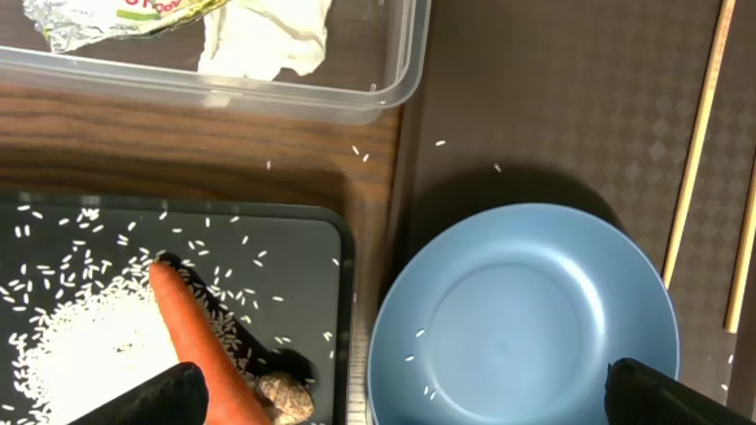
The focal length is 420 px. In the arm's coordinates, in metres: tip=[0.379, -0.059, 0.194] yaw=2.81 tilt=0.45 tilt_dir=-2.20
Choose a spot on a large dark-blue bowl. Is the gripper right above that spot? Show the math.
Large dark-blue bowl: at (520, 338)
Where the gripper would land: (363, 274)
Gap right in the image ≈ 0.115 m
Gap up in the image ≈ -0.047 m
Image right, in the arm's axes = (cos(yaw), sin(yaw)) = (cos(2.81), sin(2.81)) = (-0.946, 0.326)
Image up, in the arm's axes = (-sin(yaw), cos(yaw)) = (-0.326, -0.946)
Move = gap right × image right + gap up × image up = 0.115 × (-0.946, 0.326) + (-0.047) × (-0.326, -0.946) = (-0.093, 0.082) m
Target = tip + move = (0.379, -0.059) + (-0.093, 0.082) = (0.286, 0.023) m
Length of the move = √((-0.093)² + 0.082²) = 0.124 m
Lined up (within 0.02 m)? 0.124 ≥ 0.02, so no
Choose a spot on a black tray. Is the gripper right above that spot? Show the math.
Black tray: at (313, 246)
Where the gripper would land: (363, 274)
Gap right in the image ≈ -0.034 m
Gap up in the image ≈ 0.019 m
Image right, in the arm's axes = (cos(yaw), sin(yaw)) = (cos(2.81), sin(2.81)) = (-0.946, 0.326)
Image up, in the arm's axes = (-sin(yaw), cos(yaw)) = (-0.326, -0.946)
Move = gap right × image right + gap up × image up = -0.034 × (-0.946, 0.326) + 0.019 × (-0.326, -0.946) = (0.026, -0.029) m
Target = tip + move = (0.379, -0.059) + (0.026, -0.029) = (0.405, -0.088) m
Length of the move = √(0.026² + (-0.029)²) = 0.039 m
Lined up (within 0.02 m)? 0.039 ≥ 0.02, so no
